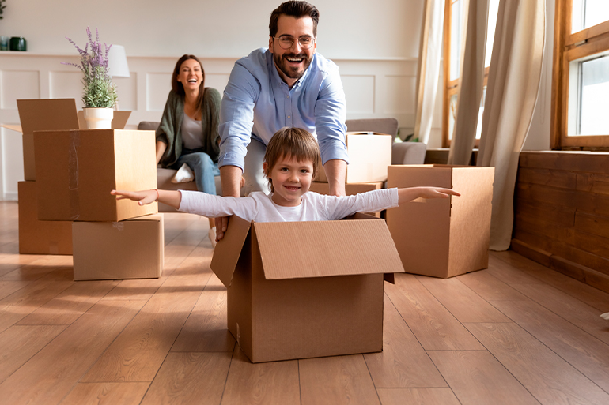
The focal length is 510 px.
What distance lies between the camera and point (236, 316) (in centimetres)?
145

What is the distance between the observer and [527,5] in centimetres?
253

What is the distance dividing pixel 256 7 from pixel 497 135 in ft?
10.0

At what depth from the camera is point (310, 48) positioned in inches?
68.0

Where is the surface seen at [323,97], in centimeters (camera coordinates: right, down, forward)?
(7, -39, 187)

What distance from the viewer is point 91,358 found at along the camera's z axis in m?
1.33

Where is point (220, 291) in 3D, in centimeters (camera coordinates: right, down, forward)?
(-33, 35, 201)

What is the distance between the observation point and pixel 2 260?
2526mm

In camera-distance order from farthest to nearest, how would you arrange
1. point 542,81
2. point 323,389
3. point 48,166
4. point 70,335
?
point 542,81, point 48,166, point 70,335, point 323,389

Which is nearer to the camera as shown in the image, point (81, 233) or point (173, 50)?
point (81, 233)

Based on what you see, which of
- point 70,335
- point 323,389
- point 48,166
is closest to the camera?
point 323,389

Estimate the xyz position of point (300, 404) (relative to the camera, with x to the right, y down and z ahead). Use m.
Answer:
(-0.01, 0.43, 1.09)

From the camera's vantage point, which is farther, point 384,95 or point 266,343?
point 384,95

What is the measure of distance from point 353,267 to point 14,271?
1788mm

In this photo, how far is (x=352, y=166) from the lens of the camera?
2.86m

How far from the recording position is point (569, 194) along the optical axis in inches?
87.6

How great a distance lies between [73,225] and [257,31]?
10.8ft

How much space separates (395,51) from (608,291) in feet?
11.5

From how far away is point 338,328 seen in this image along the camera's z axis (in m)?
1.33

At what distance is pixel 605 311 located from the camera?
171 centimetres

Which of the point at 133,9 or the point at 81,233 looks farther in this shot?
the point at 133,9

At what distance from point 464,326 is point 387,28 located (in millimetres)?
3915

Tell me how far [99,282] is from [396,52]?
3736 mm
